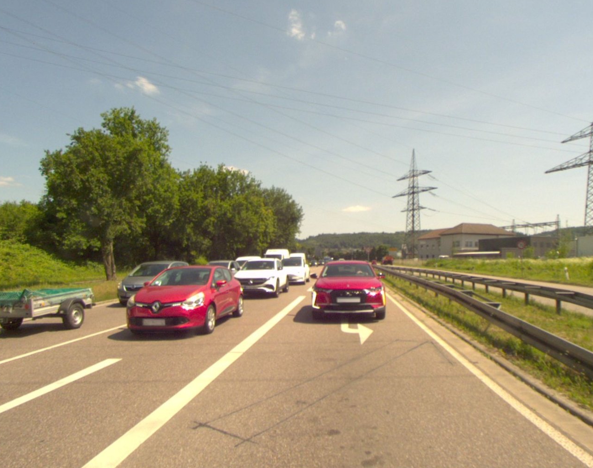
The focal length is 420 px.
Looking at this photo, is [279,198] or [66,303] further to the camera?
[279,198]

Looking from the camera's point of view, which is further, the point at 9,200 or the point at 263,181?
the point at 263,181

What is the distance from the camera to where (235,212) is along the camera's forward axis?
38.2 m

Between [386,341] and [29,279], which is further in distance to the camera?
[29,279]

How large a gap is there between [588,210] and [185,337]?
75212 millimetres

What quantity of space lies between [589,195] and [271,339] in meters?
74.0

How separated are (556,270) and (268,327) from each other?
125 ft

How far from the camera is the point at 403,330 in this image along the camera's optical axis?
9487 millimetres

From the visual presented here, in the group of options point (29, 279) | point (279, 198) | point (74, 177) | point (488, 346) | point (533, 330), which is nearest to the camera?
point (488, 346)

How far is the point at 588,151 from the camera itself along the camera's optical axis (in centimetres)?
6660

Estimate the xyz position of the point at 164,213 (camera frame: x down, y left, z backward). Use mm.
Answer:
(-1613, 10990, -35452)

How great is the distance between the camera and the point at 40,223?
1385 inches

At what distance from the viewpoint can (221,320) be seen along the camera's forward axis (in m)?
9.50

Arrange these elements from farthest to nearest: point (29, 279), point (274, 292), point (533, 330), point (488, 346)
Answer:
point (29, 279) → point (274, 292) → point (533, 330) → point (488, 346)

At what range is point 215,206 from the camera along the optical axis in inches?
1436

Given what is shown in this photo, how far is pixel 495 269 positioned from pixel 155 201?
122ft

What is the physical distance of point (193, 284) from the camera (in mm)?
11291

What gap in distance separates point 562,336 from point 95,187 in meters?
19.3

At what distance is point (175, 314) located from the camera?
26.5 ft

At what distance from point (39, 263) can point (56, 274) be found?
2.24 meters

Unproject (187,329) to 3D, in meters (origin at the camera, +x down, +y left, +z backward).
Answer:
(1.87, 2.10, -8.09)

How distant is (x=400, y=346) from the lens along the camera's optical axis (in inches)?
310

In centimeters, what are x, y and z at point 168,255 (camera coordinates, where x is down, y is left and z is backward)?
(298, 1701, -5659)
